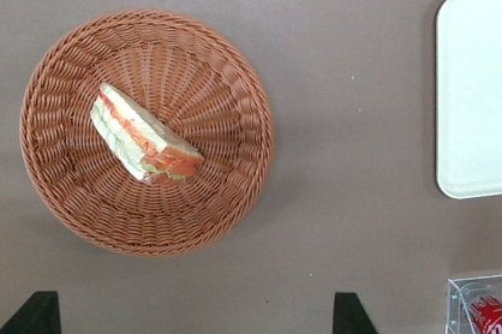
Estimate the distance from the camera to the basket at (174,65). ~56.4 centimeters
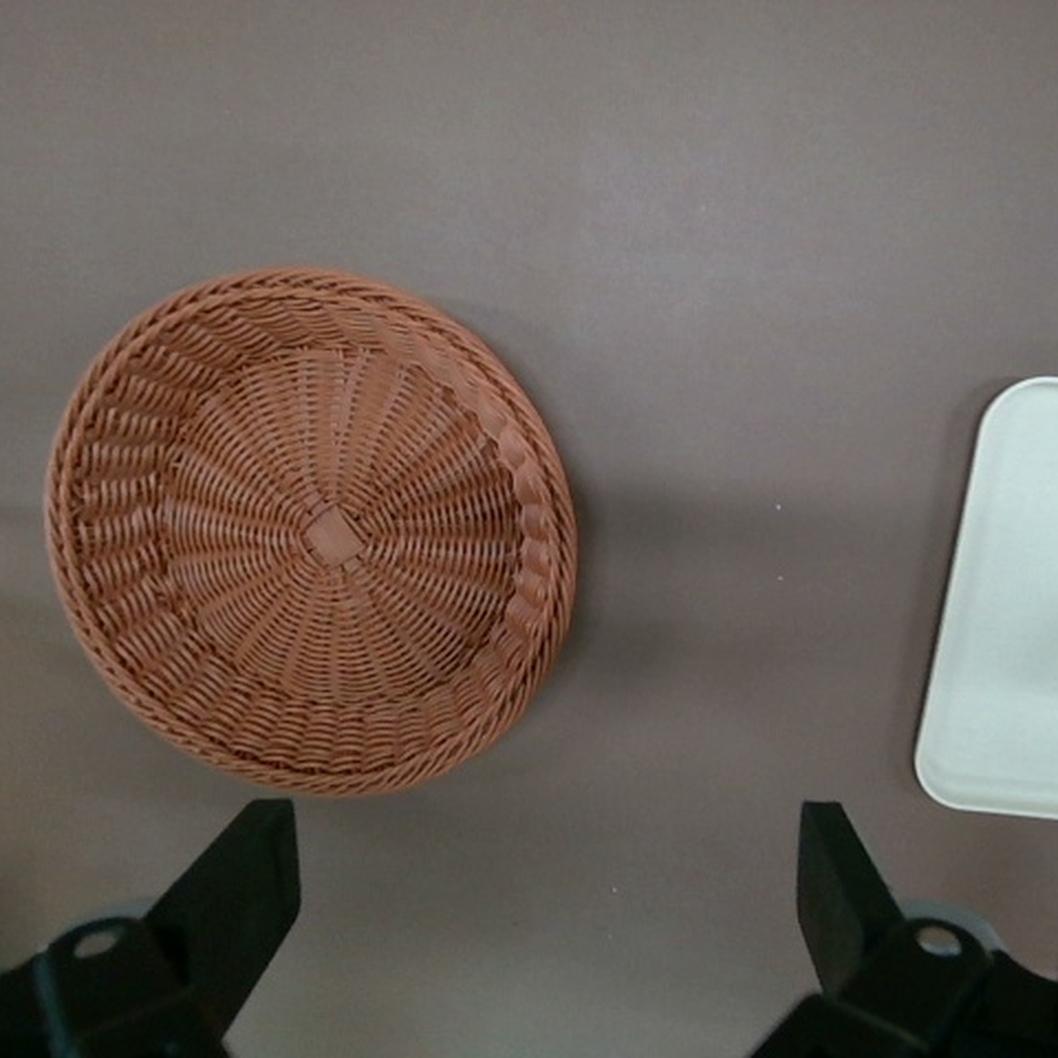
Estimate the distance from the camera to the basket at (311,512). ~50.0 centimeters
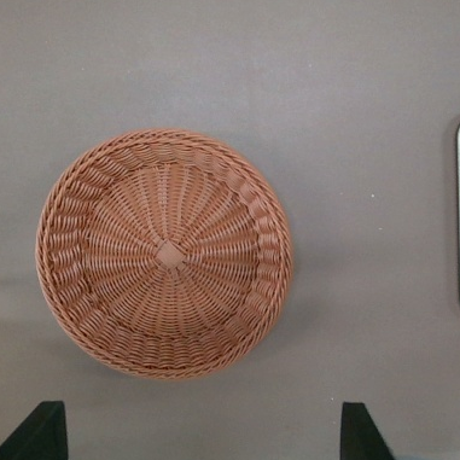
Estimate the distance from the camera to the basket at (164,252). ~57.6 centimeters
